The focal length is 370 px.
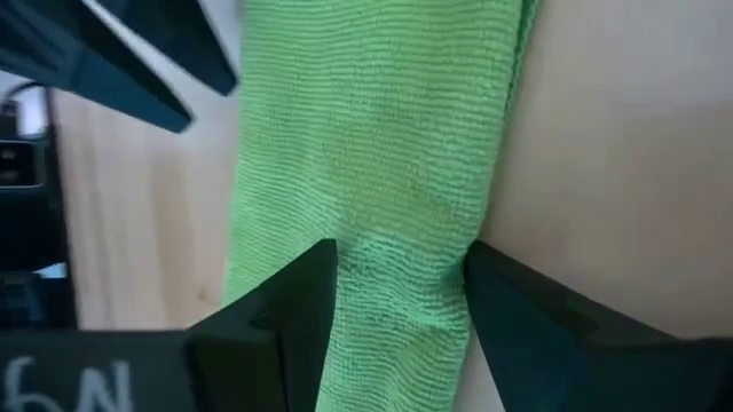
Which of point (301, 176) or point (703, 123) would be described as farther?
point (301, 176)

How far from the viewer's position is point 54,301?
33.4cm

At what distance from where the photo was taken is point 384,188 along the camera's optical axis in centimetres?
10.7

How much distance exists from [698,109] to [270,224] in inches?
4.86

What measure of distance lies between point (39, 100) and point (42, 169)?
2.60 inches

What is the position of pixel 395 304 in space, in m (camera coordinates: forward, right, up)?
(0.108, 0.010, -0.029)

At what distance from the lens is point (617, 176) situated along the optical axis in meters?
0.076

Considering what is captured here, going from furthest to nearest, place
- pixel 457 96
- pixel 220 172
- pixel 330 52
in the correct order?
1. pixel 220 172
2. pixel 330 52
3. pixel 457 96

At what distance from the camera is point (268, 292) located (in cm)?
7.8

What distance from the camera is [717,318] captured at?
0.068m

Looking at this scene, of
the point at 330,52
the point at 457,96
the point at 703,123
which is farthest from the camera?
the point at 330,52

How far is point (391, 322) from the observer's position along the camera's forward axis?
0.110 meters

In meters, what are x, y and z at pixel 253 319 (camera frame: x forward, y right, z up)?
(0.066, -0.019, -0.020)

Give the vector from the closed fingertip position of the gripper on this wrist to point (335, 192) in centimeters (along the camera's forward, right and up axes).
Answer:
(1.0, -1.9, 2.3)

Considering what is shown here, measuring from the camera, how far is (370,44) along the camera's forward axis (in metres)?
0.108

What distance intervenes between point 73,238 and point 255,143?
11.35 inches

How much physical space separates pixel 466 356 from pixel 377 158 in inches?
2.39

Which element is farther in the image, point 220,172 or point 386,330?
point 220,172

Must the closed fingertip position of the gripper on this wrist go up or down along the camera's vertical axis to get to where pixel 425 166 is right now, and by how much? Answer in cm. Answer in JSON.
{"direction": "up", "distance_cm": 2.9}

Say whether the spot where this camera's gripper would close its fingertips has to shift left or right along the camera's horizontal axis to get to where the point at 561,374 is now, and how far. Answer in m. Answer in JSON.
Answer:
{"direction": "right", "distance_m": 0.023}

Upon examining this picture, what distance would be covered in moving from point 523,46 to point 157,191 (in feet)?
0.660

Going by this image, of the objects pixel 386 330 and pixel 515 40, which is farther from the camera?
pixel 386 330

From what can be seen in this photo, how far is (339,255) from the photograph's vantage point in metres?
0.119

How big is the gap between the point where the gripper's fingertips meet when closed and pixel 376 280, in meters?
0.008

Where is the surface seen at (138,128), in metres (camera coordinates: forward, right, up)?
(0.222, -0.134, 0.046)

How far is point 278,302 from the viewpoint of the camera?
0.241ft

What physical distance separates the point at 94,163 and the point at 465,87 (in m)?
0.292
